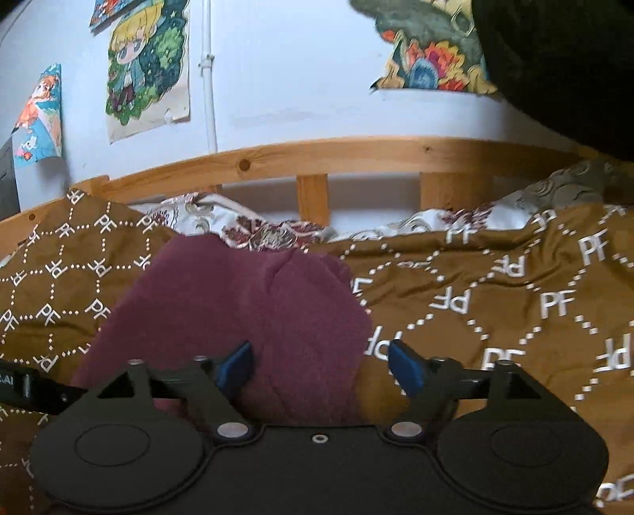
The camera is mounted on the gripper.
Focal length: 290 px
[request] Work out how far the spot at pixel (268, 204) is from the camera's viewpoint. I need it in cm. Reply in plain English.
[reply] Around 48.1 centimeters.
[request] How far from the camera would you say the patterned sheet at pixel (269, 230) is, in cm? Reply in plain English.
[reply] About 43.9 centimeters.
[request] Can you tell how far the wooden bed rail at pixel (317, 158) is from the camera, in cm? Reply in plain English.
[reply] The wooden bed rail at pixel (317, 158) sits about 42.1 centimeters away.
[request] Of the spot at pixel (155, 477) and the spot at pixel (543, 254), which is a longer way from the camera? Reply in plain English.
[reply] The spot at pixel (543, 254) is farther.
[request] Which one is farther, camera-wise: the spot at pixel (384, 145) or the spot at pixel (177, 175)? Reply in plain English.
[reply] It's the spot at pixel (177, 175).
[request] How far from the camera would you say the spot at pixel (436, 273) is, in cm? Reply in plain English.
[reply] I'd say 25.2 centimeters.
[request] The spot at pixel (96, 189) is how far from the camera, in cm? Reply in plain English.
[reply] 49.9 centimeters.
